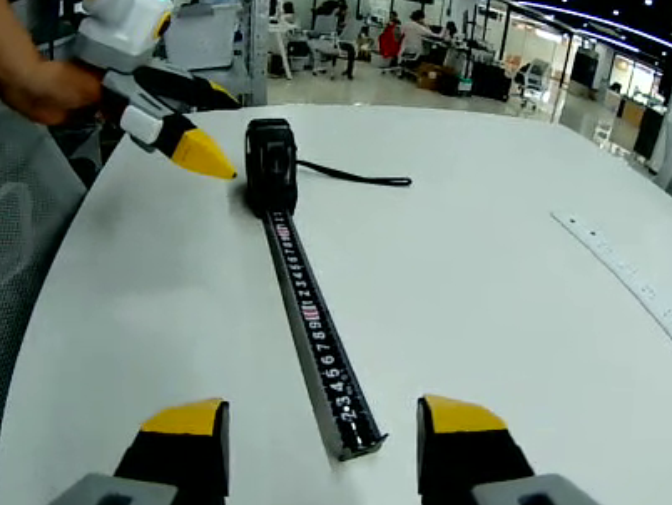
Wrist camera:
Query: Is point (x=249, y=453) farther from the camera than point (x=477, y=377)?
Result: nope
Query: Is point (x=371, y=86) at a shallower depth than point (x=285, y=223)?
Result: nope
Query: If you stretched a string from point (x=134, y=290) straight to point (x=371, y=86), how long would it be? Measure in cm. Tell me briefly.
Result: That's roughly 495.5 centimetres.
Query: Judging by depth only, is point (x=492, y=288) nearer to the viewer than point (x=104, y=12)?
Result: nope
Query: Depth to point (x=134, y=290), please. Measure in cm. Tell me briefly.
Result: Somewhere near 26.6 centimetres.
